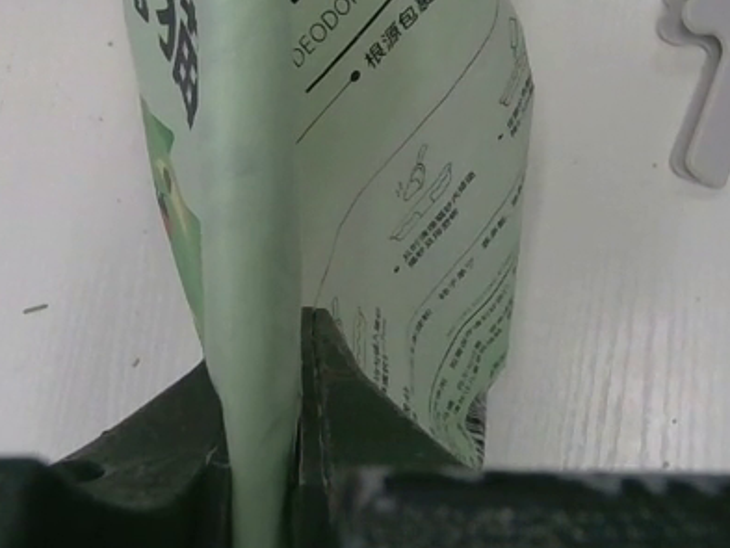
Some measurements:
[request] The spot at (x=506, y=69) is further than the spot at (x=145, y=454) by how much? A rough figure will do.
[reply] 137mm
[request] Determine whether the spot at (x=309, y=13) or the spot at (x=643, y=430) is closer to the camera.
[reply] the spot at (x=309, y=13)
[request] How much more distant than the spot at (x=268, y=19) is the spot at (x=34, y=17)? A rough figure will do.
[reply] 270mm
[request] What is the depth value of the spot at (x=15, y=281)? A rough figure will do.
[reply] 346mm
